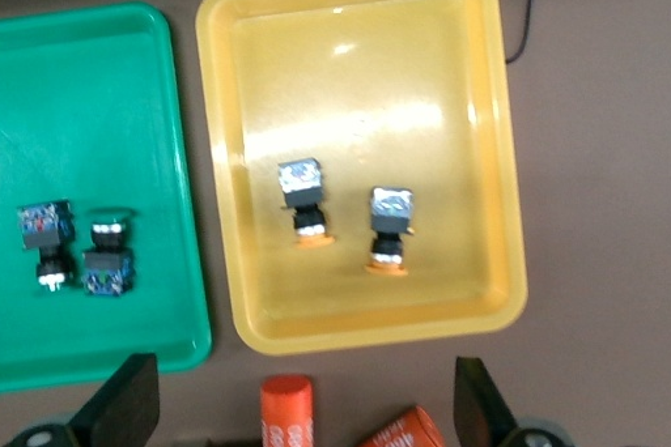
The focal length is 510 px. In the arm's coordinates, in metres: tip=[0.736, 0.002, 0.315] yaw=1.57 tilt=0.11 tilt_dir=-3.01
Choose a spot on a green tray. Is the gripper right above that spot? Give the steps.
Green tray: at (55, 80)
Going straight down, the gripper lands at: (335, 246)
Gap right in the picture ≈ -0.263 m
Gap up in the picture ≈ 0.160 m
Picture right, in the arm's axes = (cos(yaw), sin(yaw)) = (cos(1.57), sin(1.57)) = (0.001, 1.000)
Picture up, in the arm's axes = (-sin(yaw), cos(yaw)) = (-1.000, 0.001)
Move = gap right × picture right + gap up × picture up = -0.263 × (0.001, 1.000) + 0.160 × (-1.000, 0.001) = (-0.160, -0.263) m
New position = tip + move = (0.736, 0.002) + (-0.160, -0.263) = (0.576, -0.261) m
Length of the move = √((-0.160)² + (-0.263)²) = 0.308 m
Lined up (within 0.02 m)? 0.308 ≥ 0.02, so no
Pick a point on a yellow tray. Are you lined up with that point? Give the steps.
Yellow tray: at (355, 26)
Going straight down, the gripper lands at: (335, 246)
Gap right in the picture ≈ 0.021 m
Gap up in the picture ≈ 0.205 m
Picture right, in the arm's axes = (cos(yaw), sin(yaw)) = (cos(1.57), sin(1.57)) = (0.001, 1.000)
Picture up, in the arm's axes = (-sin(yaw), cos(yaw)) = (-1.000, 0.001)
Move = gap right × picture right + gap up × picture up = 0.021 × (0.001, 1.000) + 0.205 × (-1.000, 0.001) = (-0.205, 0.021) m
New position = tip + move = (0.736, 0.002) + (-0.205, 0.021) = (0.531, 0.023) m
Length of the move = √((-0.205)² + 0.021²) = 0.206 m
Lined up (within 0.02 m)? 0.206 ≥ 0.02, so no
